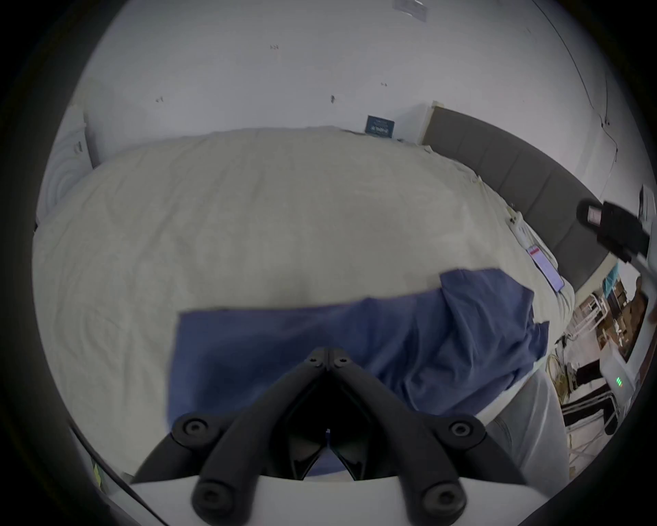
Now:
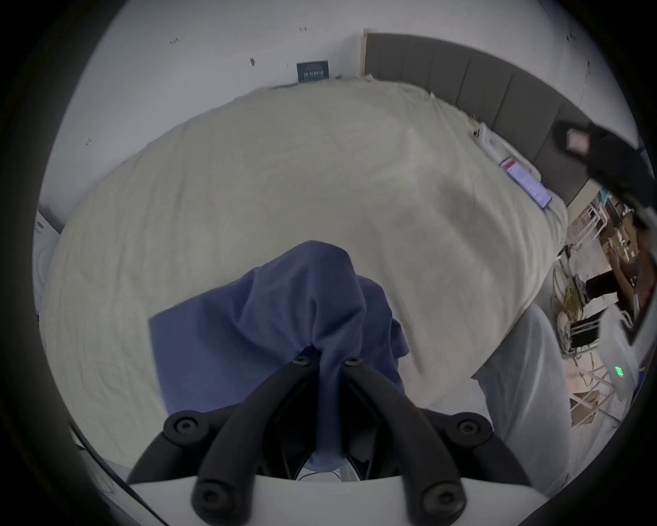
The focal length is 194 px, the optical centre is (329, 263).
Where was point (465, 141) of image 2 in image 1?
[503, 225]
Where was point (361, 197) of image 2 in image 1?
[428, 251]
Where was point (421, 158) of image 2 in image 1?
[470, 232]
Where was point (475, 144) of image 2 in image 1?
[510, 229]
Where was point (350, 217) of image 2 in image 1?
[421, 264]
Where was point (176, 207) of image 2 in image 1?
[251, 196]
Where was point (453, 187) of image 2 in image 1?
[493, 261]
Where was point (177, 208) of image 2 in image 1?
[252, 198]
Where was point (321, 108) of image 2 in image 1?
[391, 163]
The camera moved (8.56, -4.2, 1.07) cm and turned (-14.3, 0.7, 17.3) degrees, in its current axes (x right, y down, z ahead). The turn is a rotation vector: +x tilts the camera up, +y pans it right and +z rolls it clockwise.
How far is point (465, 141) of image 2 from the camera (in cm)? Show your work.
In image 1: (503, 225)
Lens distortion: too large to triangulate
Depth ≈ 34.6 cm
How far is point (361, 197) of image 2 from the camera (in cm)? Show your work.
In image 1: (428, 251)
Lens distortion: too large to triangulate
Depth ≈ 25.1 cm
